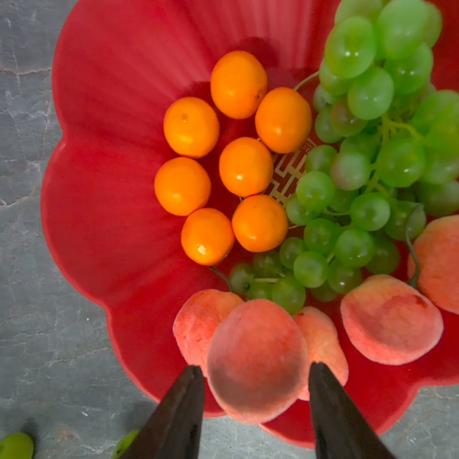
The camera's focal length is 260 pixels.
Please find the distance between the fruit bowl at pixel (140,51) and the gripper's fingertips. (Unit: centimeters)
16.0
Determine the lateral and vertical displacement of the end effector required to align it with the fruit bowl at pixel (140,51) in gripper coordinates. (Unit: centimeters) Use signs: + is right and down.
[-6.0, -10.4]
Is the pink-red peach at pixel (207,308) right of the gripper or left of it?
left
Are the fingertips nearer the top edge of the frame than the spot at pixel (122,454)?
yes
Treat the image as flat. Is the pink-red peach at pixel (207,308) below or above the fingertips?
above
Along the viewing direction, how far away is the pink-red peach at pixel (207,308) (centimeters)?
13.3
